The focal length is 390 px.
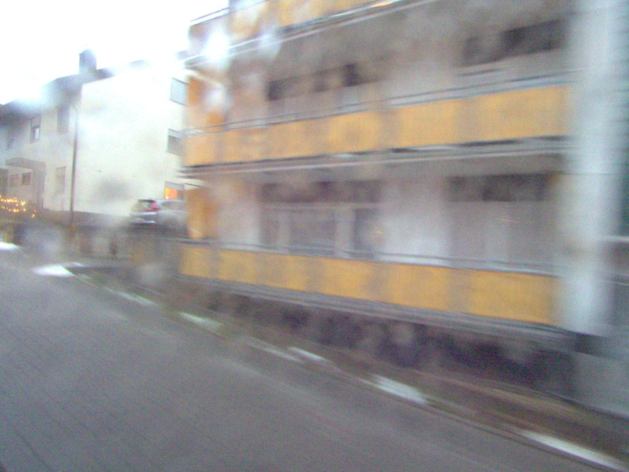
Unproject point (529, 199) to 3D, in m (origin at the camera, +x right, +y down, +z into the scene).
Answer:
(4.16, -0.69, 7.35)

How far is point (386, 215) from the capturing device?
8.93 m

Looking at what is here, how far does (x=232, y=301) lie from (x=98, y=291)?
4975 mm

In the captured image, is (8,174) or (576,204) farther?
(8,174)

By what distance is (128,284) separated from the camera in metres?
7.57

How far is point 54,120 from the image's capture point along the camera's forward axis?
20.3 meters

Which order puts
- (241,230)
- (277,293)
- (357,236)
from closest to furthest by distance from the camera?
1. (277,293)
2. (357,236)
3. (241,230)

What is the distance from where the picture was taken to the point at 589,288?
22.1 ft

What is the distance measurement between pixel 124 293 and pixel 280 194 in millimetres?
4791

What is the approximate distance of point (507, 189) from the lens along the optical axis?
753 cm

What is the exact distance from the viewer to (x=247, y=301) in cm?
1114

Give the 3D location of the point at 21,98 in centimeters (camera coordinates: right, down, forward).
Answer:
(-1489, -673, 2060)

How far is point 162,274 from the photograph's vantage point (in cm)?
1023

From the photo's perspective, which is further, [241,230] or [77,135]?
[77,135]

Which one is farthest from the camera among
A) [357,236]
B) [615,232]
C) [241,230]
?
[241,230]

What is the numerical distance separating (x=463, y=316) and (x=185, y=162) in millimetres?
7875

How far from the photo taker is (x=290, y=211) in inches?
425

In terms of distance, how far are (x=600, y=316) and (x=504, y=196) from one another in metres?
2.66

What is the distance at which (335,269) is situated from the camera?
7.85m

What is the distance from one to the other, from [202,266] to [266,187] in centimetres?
270

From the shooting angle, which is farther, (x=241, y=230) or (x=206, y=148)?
(x=241, y=230)

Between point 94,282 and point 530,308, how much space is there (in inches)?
317

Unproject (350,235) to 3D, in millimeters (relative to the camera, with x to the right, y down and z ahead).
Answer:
(903, -5, 9650)
